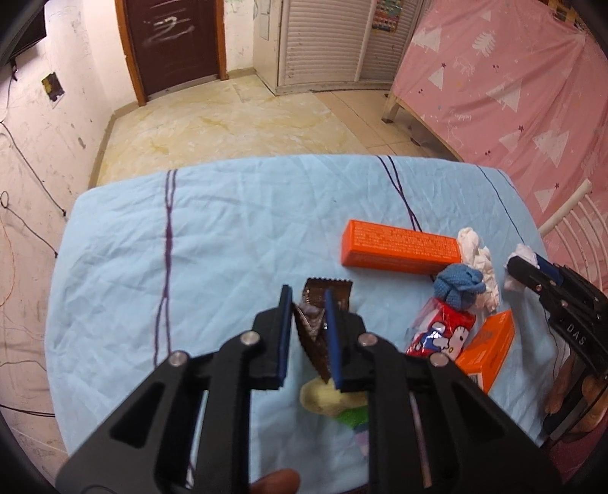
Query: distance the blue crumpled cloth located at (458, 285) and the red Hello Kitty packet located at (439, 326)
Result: About 29 mm.
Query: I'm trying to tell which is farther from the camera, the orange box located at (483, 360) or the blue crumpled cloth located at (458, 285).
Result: The blue crumpled cloth.
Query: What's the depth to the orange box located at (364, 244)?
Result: About 145 mm.
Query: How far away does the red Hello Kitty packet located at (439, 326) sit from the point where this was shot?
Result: About 121 mm.
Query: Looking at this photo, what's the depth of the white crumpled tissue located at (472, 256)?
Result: About 144 mm.
